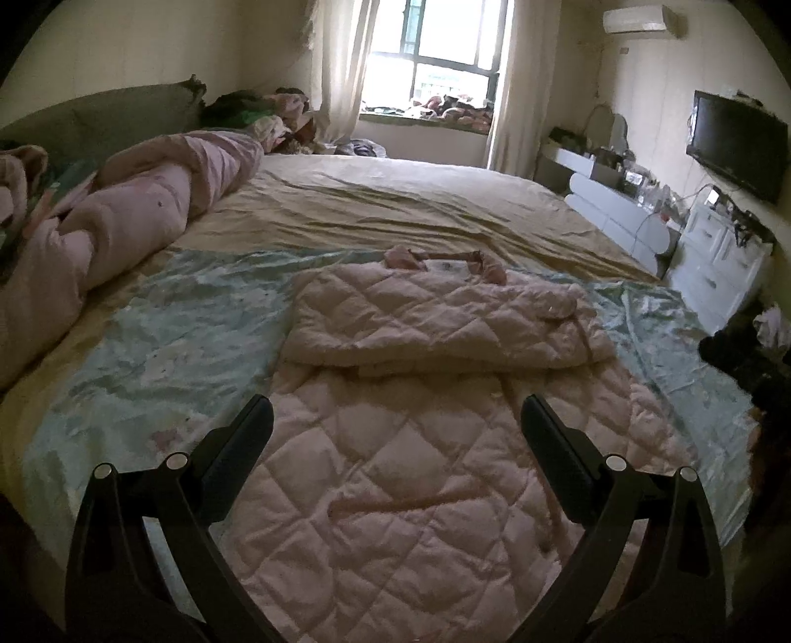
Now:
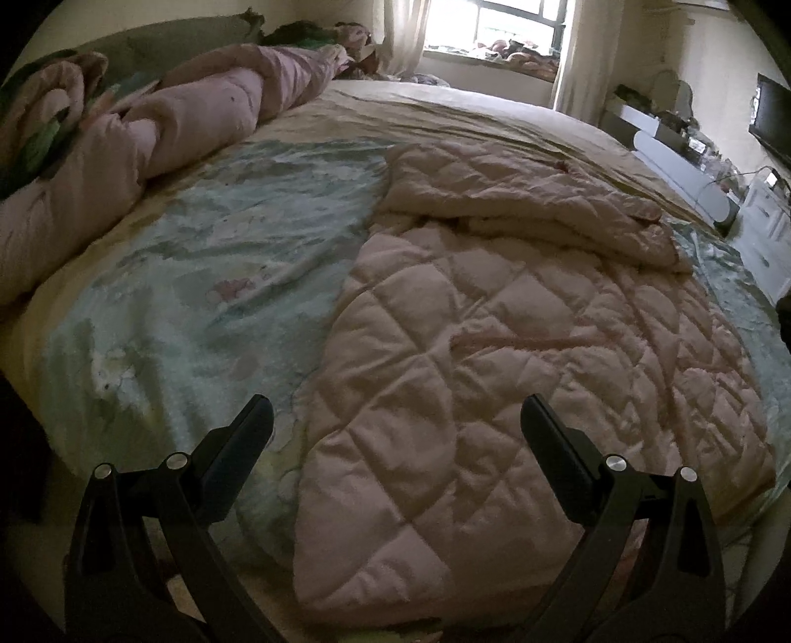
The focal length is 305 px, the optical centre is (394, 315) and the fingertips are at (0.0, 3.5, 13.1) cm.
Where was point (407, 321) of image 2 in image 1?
[292, 493]
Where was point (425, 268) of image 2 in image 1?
[311, 434]
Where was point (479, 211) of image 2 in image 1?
[367, 360]
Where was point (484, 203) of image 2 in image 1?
[371, 352]
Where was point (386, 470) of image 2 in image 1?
[285, 602]
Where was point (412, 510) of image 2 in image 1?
[307, 626]
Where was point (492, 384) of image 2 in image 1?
[358, 545]
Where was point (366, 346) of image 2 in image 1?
[261, 516]
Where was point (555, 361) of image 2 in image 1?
[417, 521]
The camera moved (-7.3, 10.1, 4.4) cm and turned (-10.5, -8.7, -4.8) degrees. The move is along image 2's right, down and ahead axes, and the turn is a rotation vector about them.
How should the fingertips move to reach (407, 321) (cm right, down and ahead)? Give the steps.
Same point in image 1: (292, 493)
Lens distortion: too large to triangulate
Estimated depth ≈ 21.4 cm
Right of the camera = (x - centre x) × depth / focal length = (407 - 394) × 21.4 / 305 = 0.9 cm
Down from the camera = (y - centre y) × depth / focal length = (321 - 315) × 21.4 / 305 = 0.4 cm
Offset = (right, down, depth) - fingertips = (0.9, 0.4, 21.4) - (0.0, 3.5, 13.1) = (0.9, -3.1, 8.3) cm
Would closing now pinch that exact spot? no
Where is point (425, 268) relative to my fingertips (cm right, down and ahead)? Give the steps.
Same point in image 1: (311, 434)
Lens distortion: too large to triangulate
Estimated depth ≈ 25.6 cm
Right of the camera = (x - centre x) × depth / focal length = (425 - 394) × 25.6 / 305 = 2.6 cm
Down from the camera = (y - centre y) × depth / focal length = (268 - 315) × 25.6 / 305 = -3.9 cm
Offset = (right, down, depth) - fingertips = (2.6, -3.9, 25.6) - (0.0, 3.5, 13.1) = (2.6, -7.4, 12.5) cm
Would closing now pinch that exact spot? no
